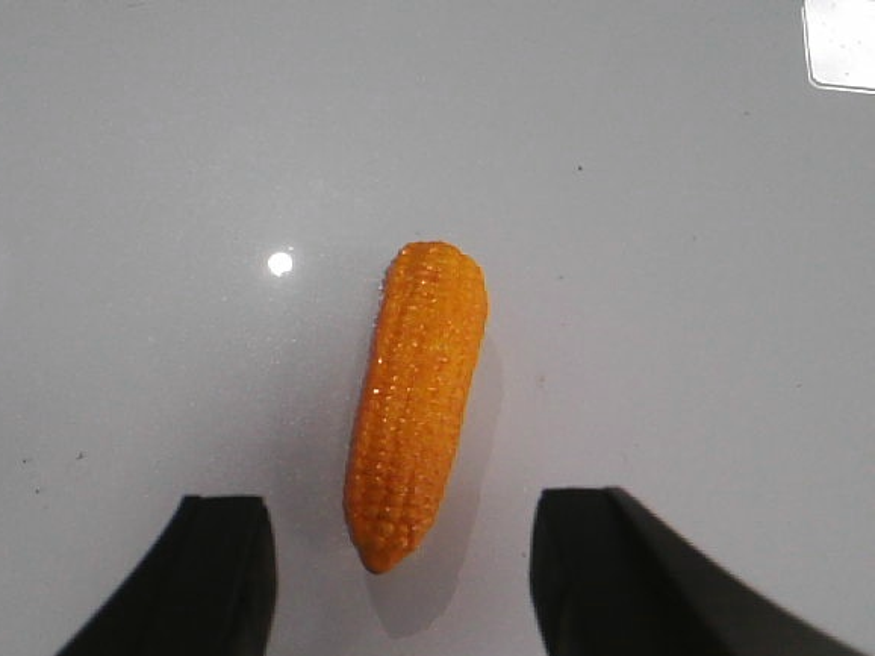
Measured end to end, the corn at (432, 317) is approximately 13.4 centimetres.
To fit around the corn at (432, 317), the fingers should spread 4.0 centimetres.
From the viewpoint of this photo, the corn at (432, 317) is 29.3 centimetres away.
